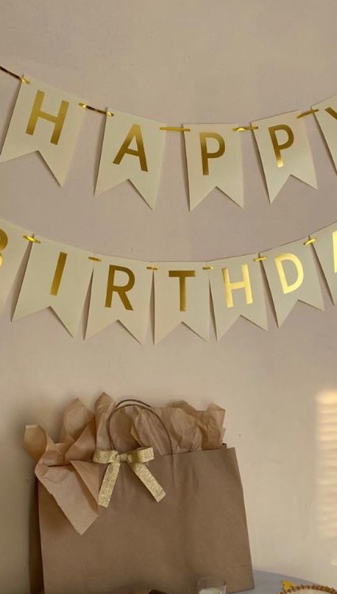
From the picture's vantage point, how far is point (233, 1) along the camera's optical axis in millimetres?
1698

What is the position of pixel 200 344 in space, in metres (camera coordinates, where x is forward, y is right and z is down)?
(1.66, 0.07, 0.10)

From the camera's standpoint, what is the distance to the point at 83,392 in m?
1.56

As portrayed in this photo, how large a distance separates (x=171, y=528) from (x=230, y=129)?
863mm

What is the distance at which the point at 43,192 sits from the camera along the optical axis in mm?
1545

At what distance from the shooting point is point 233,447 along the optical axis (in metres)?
1.68

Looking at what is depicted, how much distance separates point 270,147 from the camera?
1.71 metres

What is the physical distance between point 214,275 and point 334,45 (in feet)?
2.04

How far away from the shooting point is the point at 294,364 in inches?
68.7

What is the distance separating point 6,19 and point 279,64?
601 mm

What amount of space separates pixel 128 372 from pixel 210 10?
801 mm

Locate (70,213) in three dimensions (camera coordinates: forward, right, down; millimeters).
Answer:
(1565, -198, -168)

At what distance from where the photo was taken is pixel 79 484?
4.60 ft

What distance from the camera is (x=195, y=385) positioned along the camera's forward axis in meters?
1.65

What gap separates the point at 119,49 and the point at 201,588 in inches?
42.9

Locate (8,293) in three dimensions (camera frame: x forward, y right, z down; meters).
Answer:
(1.51, -0.32, -0.01)

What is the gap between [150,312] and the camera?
5.30 ft

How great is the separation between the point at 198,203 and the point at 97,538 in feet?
2.42
